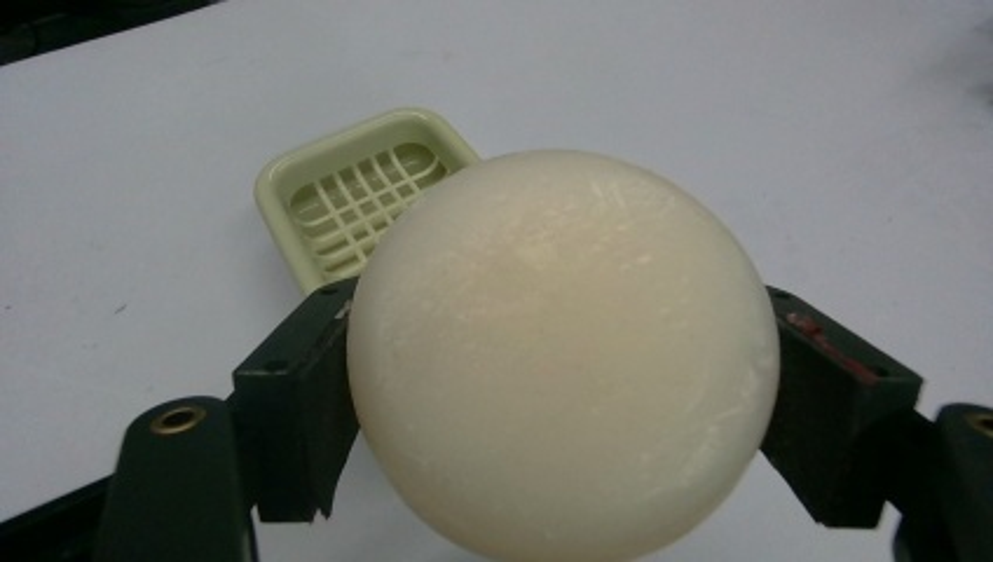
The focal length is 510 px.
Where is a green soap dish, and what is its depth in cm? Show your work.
Pixel: (336, 188)
Edges: (274, 237), (464, 142)
Span in pixels = √((464 − 274)² + (237 − 142)²) = 212 px
Actual span ≈ 8.4 cm
Distance from the camera = focal length × actual span ÷ span in pixels = 510 × 8.4 ÷ 212 = 20.2 cm
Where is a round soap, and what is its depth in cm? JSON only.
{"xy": [563, 345], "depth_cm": 6.8}
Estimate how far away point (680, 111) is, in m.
0.28
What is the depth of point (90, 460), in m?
0.17
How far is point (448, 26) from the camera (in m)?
0.31
